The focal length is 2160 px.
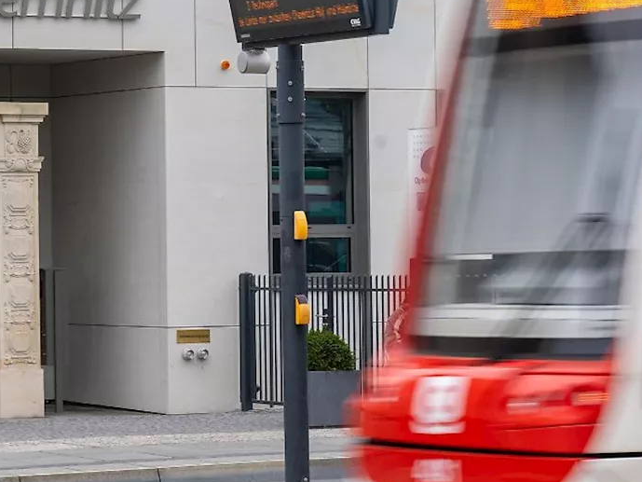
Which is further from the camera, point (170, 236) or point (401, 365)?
point (170, 236)

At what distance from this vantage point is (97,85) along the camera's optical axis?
81.5ft

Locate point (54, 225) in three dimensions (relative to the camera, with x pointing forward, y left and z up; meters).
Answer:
(25.91, 3.20, 0.19)

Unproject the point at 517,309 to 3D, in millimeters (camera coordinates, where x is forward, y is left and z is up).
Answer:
(7978, -721, -253)

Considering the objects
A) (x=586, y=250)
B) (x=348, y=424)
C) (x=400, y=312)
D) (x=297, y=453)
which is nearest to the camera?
(x=586, y=250)

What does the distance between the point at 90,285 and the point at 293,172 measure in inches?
476

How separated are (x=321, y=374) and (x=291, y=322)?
27.7 ft

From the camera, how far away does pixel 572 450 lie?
24.6 feet

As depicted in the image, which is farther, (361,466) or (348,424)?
(348,424)

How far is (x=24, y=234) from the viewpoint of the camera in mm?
23251

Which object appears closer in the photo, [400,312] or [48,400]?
[400,312]

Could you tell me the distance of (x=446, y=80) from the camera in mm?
8796

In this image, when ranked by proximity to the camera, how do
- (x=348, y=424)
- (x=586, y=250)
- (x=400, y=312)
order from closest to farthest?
(x=586, y=250) < (x=400, y=312) < (x=348, y=424)

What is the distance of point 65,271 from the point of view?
986 inches

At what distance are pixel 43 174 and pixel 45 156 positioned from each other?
24 centimetres

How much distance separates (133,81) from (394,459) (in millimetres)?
16393

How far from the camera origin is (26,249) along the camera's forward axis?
23268 millimetres

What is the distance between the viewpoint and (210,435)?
20.8 meters

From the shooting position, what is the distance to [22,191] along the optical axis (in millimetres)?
23231

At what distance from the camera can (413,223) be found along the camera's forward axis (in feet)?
29.5

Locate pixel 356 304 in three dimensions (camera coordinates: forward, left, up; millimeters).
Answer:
(23712, -387, -693)

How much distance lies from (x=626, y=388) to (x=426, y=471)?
35.2 inches

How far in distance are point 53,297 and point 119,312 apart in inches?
38.5
